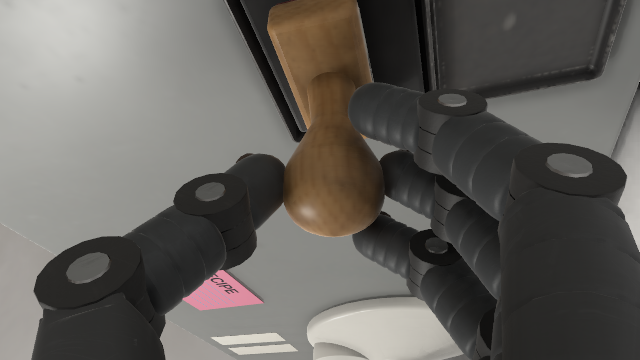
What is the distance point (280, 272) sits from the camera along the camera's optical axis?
0.383 metres

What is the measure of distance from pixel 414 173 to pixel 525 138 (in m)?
0.041

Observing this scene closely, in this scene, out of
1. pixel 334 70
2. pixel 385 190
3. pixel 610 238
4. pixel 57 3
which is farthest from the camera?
pixel 57 3

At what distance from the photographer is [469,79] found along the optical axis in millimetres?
199

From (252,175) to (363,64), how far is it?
0.193 ft

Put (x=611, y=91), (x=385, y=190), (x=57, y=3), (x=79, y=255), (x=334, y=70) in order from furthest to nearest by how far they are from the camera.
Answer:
(x=611, y=91) > (x=57, y=3) > (x=334, y=70) > (x=385, y=190) > (x=79, y=255)

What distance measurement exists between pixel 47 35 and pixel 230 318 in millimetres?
372

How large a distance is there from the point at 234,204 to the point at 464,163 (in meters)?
0.056

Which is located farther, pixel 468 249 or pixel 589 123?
pixel 589 123

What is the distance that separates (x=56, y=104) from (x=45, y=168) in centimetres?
6.4

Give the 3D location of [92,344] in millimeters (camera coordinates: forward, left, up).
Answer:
(73, 39, -28)

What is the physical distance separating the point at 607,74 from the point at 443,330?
0.311 meters

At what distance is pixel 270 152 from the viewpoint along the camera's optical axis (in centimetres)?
24.9

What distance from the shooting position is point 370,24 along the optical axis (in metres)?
0.164

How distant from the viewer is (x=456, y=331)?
0.109 meters

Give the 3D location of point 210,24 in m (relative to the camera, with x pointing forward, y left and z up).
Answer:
(0.182, 0.047, 0.066)

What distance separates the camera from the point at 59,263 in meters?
0.092

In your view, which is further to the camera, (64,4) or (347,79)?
(64,4)

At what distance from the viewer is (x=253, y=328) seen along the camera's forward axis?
514mm

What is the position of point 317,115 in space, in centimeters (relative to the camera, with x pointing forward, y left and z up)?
(14.3, 0.1, 2.2)

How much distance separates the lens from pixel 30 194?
0.289 metres

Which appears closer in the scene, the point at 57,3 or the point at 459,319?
the point at 459,319

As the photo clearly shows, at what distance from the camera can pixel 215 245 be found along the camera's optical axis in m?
0.105
